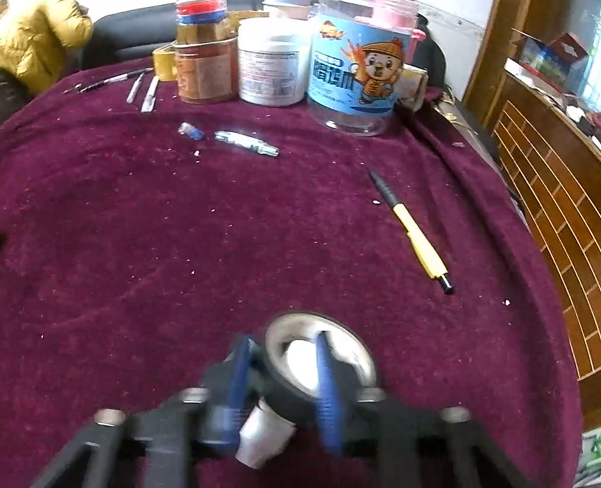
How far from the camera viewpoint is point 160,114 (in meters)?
0.292

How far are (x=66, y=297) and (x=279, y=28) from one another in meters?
0.323

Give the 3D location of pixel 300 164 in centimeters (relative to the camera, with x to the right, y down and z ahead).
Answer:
(0.1, -7.0, 24.8)

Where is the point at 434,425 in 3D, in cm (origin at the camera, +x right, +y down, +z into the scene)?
(3.8, 4.9, 6.2)

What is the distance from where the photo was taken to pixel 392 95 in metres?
0.266

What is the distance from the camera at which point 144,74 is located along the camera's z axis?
0.390 metres

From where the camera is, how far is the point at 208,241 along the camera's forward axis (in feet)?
0.610

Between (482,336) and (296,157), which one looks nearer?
(482,336)

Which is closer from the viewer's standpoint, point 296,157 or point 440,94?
point 296,157

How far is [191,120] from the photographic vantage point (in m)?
0.282

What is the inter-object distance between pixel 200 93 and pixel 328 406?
1.144ft

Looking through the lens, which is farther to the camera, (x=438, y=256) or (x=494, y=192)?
(x=494, y=192)

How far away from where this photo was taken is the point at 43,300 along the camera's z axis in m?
0.138

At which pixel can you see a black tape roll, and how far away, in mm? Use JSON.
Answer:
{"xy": [284, 394], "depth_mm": 97}

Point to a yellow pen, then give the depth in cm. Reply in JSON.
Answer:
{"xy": [417, 234], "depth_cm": 20.2}

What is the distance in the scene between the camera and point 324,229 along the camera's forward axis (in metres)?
0.204

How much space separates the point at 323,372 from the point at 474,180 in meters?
0.247

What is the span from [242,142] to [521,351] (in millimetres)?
290

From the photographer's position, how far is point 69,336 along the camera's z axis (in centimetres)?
12.9
